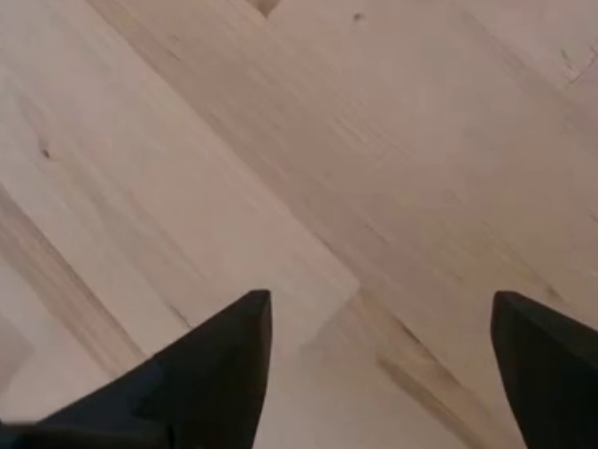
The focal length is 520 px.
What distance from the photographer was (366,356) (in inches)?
7.78

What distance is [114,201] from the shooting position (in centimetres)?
23.8

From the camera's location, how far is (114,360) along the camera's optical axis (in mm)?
244

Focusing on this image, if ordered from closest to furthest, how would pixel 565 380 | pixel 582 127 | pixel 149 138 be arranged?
pixel 565 380 < pixel 582 127 < pixel 149 138

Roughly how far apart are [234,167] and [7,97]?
0.418 feet

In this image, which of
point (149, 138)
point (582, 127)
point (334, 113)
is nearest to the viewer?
point (582, 127)

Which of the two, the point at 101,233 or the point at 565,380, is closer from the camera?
the point at 565,380

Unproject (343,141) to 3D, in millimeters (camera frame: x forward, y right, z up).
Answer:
(196, 17, 31)

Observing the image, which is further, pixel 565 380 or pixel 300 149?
pixel 300 149

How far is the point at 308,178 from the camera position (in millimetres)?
202

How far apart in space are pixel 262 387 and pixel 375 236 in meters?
0.11

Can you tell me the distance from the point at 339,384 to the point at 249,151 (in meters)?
0.10

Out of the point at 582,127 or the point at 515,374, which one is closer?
the point at 515,374

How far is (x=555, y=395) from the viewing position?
7.9 cm

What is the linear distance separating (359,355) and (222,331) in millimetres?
125

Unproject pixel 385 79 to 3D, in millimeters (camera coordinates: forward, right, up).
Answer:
(188, 32, 53)

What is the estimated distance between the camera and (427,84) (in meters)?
0.18

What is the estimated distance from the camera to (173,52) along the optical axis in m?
0.22

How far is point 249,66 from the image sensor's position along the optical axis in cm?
20.8

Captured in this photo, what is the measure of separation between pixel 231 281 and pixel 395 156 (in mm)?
85

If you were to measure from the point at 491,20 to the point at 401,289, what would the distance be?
0.327 feet

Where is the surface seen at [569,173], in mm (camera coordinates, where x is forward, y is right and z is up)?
(166, 90, 17)

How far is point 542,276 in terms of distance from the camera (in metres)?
0.17
